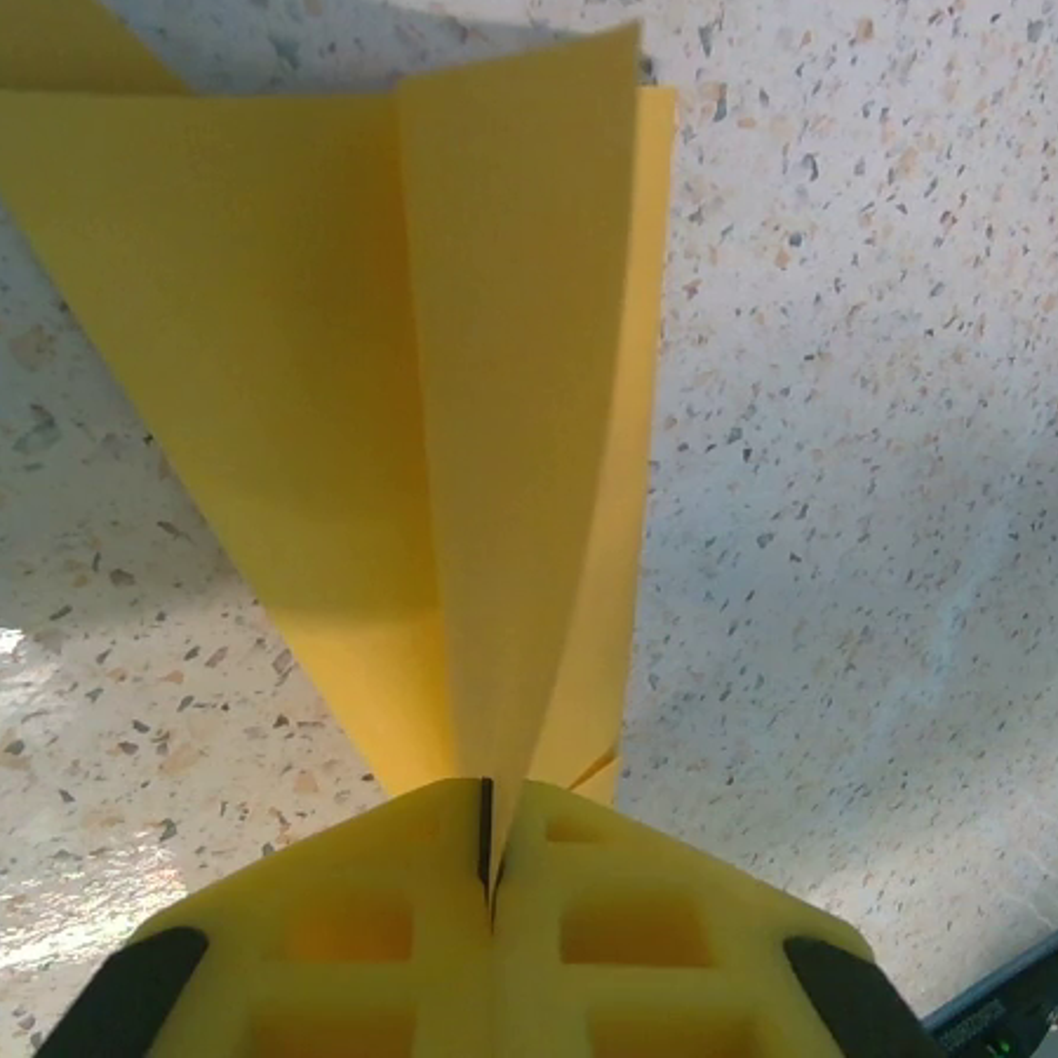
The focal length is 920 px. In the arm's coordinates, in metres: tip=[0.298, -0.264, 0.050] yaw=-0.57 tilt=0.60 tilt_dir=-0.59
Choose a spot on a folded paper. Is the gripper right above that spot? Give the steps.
Folded paper: at (433, 400)
Spot straight below the gripper: (336, 644)
Gap right in the image ≈ 0.013 m
Gap up in the image ≈ 0.034 m
Image right, in the arm's axes = (cos(yaw), sin(yaw)) = (cos(-0.57), sin(-0.57)) = (0.842, -0.540)
Image up, in the arm's axes = (-sin(yaw), cos(yaw)) = (0.540, 0.842)
Move = gap right × image right + gap up × image up = 0.013 × (0.842, -0.540) + 0.034 × (0.540, 0.842) = (0.029, 0.022) m
Goal = tip + move = (0.298, -0.264) + (0.029, 0.022) = (0.327, -0.242) m
Distance to move = √(0.029² + 0.022²) = 0.036 m
Lined up (within 0.02 m)? 0.036 ≥ 0.02, so no
